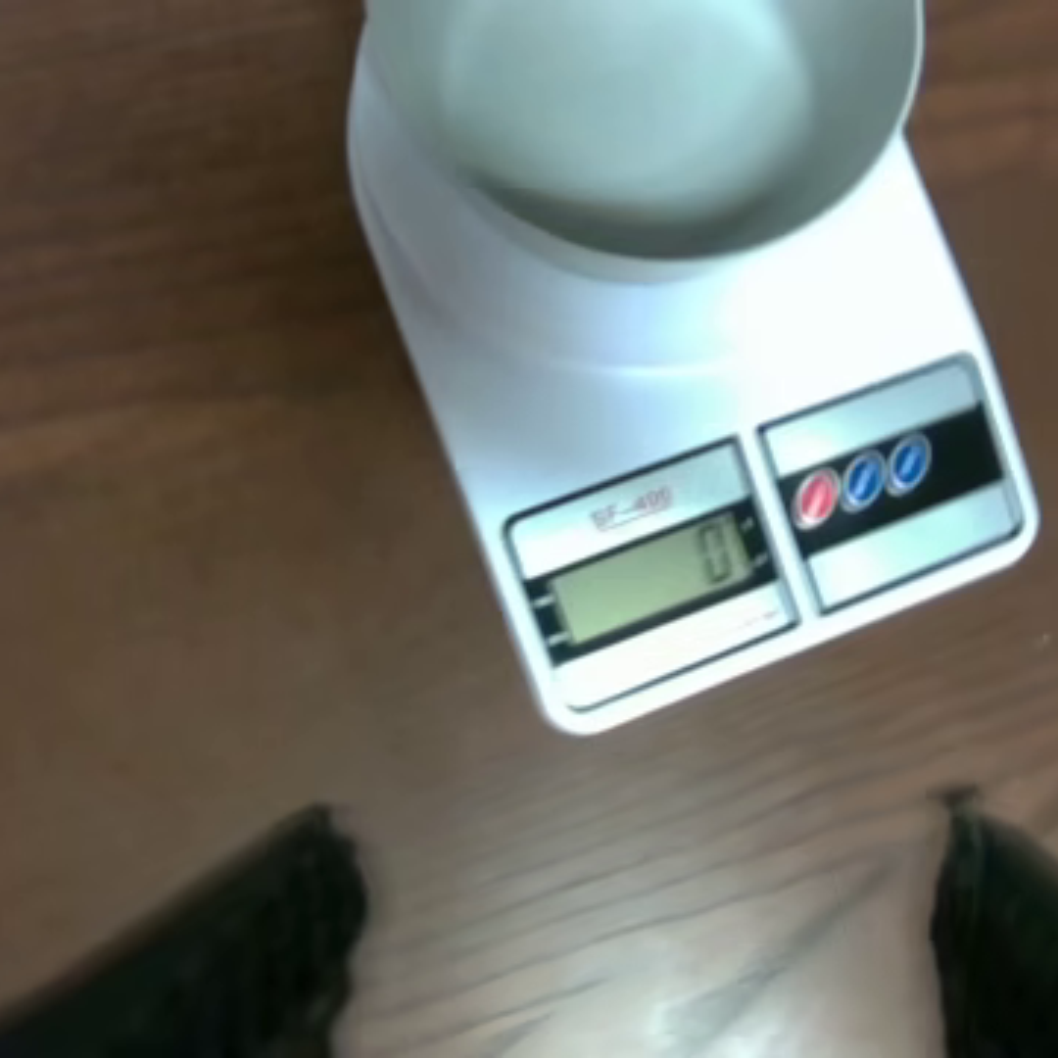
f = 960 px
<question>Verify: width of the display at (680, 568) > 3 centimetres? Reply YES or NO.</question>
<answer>NO</answer>
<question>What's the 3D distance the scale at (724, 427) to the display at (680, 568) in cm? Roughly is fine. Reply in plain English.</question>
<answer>About 4 centimetres.</answer>
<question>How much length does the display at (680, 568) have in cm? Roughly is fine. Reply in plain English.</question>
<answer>Best guess, 5 centimetres.</answer>
